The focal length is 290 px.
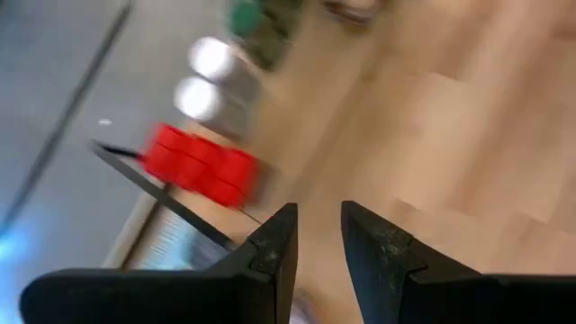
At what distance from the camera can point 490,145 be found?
1.220ft

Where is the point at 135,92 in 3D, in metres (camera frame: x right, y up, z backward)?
(-0.836, 0.391, -1.567)

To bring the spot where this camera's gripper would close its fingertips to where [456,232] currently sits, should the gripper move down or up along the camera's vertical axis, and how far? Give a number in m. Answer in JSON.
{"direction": "down", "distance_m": 0.068}

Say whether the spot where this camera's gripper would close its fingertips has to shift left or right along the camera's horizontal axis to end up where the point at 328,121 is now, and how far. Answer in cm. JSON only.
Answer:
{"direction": "right", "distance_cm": 4.1}

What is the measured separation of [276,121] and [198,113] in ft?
0.40

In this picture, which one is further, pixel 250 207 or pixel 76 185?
pixel 76 185

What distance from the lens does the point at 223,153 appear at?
1.121 ft

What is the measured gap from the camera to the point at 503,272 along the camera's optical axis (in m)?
0.35

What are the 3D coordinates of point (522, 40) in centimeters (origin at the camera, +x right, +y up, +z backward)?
(30.7, 16.4, -38.0)

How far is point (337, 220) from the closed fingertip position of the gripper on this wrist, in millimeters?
313

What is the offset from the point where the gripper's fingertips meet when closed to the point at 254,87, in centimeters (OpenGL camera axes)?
(-5.6, 11.8, -26.6)

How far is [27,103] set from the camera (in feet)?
5.96

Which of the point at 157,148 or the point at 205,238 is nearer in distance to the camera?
the point at 157,148

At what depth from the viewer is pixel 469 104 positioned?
386 millimetres

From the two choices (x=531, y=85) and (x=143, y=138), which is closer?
(x=531, y=85)

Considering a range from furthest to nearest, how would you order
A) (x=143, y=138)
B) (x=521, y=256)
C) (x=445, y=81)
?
(x=143, y=138) → (x=445, y=81) → (x=521, y=256)

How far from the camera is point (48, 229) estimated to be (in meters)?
1.60

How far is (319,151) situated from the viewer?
388 mm

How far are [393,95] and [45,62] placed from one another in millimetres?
2280

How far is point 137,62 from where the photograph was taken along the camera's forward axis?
5.252ft

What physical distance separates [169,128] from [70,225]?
1617 mm

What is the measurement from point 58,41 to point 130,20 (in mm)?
565

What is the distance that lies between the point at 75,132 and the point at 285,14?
1.76 meters

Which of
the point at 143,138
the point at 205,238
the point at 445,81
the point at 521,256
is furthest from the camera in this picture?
the point at 143,138

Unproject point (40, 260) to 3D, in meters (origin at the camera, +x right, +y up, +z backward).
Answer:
(-1.371, -0.528, -1.582)

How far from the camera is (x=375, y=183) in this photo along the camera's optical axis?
0.40m

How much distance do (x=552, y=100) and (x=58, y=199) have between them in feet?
6.77
